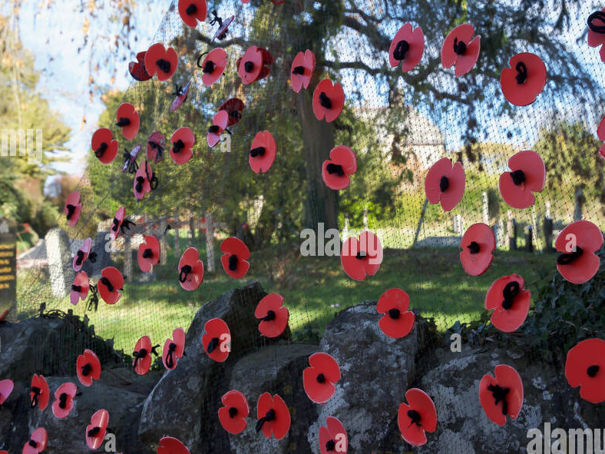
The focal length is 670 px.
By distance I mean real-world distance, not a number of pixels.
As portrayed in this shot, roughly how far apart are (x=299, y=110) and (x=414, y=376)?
1197 millimetres

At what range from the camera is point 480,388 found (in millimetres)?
2108

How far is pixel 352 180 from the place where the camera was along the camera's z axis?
2.59m

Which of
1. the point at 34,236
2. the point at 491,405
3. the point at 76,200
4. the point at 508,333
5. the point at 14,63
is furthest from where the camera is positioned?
the point at 34,236

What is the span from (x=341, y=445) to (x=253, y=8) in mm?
1934

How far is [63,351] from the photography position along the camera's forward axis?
3.40 metres

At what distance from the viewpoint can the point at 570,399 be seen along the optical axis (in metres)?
2.29

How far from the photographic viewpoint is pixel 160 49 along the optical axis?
10.2ft

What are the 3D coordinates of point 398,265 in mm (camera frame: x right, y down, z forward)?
(362, 145, 2524)

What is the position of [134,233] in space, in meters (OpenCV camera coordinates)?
(-0.77, 0.03, 3.18)

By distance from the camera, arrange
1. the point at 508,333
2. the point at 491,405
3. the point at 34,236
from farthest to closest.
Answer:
the point at 34,236 → the point at 508,333 → the point at 491,405

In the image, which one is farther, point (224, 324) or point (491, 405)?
point (224, 324)

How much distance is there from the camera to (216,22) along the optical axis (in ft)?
10.3

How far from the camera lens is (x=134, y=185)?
10.4 feet

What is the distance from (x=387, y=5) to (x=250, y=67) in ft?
2.00

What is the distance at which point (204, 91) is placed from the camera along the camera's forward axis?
315 centimetres

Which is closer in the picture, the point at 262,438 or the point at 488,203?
the point at 488,203

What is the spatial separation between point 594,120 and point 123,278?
222 cm

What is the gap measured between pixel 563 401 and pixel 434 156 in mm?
991

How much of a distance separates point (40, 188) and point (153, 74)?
86.0 feet

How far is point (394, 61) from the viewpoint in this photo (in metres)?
2.37

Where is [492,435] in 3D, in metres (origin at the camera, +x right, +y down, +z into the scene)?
(0.67, 0.74, 2.30)

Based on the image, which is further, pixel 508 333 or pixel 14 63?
pixel 14 63
